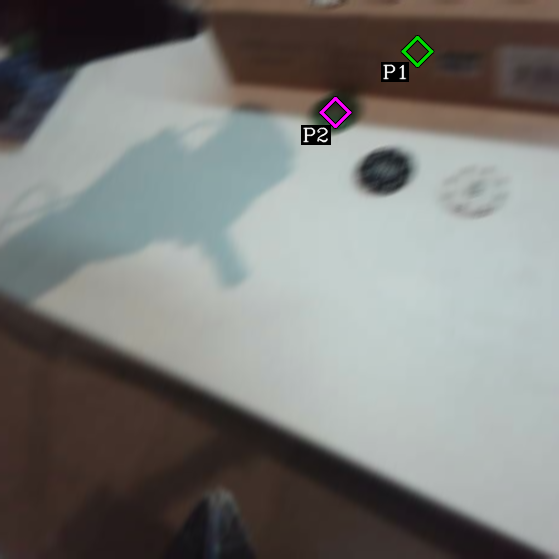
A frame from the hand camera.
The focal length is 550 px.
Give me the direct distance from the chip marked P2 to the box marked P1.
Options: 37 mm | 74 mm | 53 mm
74 mm
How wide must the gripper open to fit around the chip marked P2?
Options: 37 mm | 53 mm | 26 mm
37 mm
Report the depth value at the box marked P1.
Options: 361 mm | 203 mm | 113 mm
361 mm
